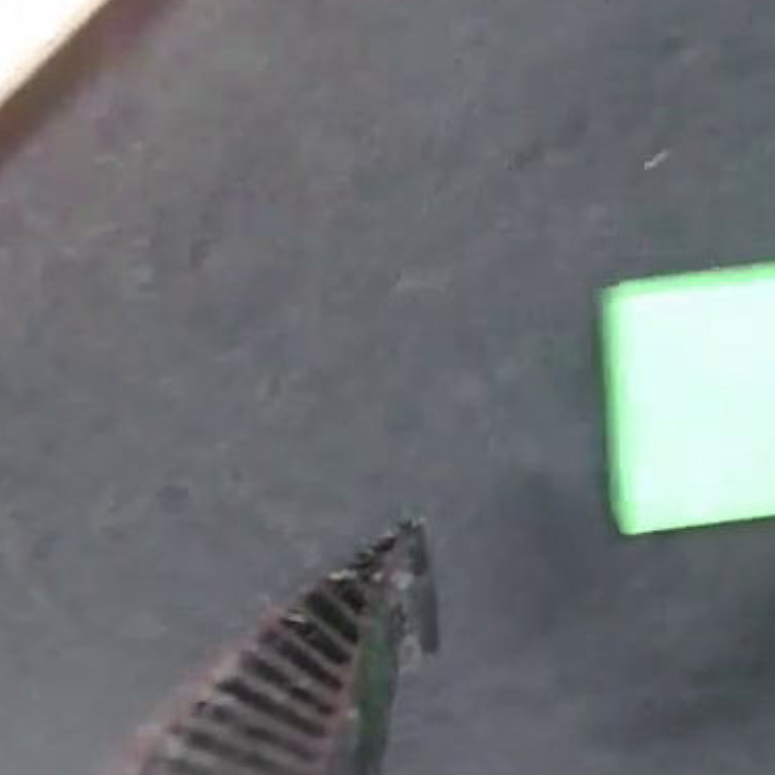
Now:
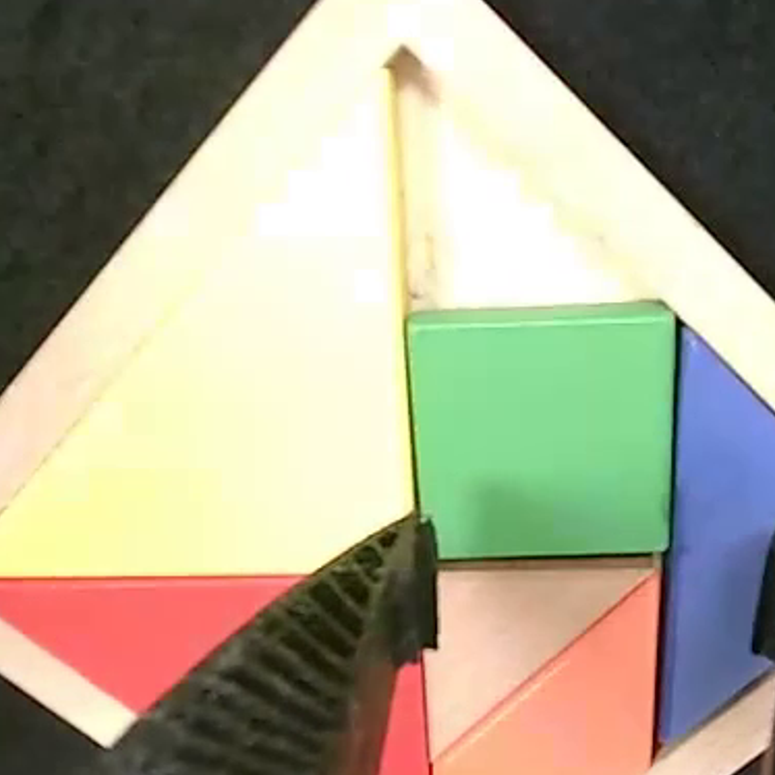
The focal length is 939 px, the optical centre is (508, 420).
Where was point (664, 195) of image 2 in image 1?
out of view
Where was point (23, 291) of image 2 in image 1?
out of view
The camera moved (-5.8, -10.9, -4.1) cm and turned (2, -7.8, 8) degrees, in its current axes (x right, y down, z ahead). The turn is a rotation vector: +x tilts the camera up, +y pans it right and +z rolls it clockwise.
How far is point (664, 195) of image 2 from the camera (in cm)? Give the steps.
In image 1: out of view, so can't triangulate
Depth ≈ 12.7 cm
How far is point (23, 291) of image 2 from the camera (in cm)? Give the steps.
In image 1: out of view, so can't triangulate
Depth ≈ 13.3 cm
